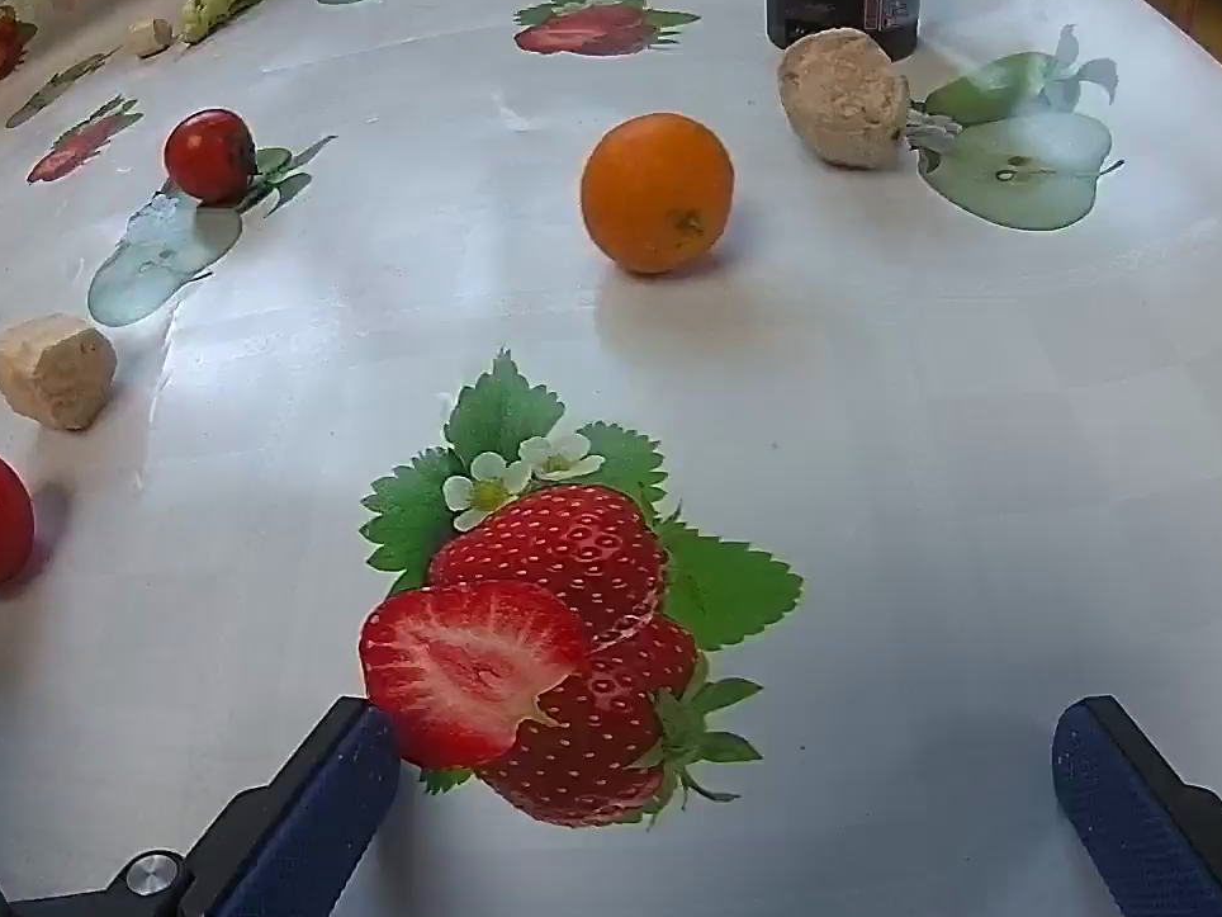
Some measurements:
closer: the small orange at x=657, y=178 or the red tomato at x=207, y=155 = small orange
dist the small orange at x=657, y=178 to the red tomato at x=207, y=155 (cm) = 15.9
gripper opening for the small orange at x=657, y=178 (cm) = 3.3
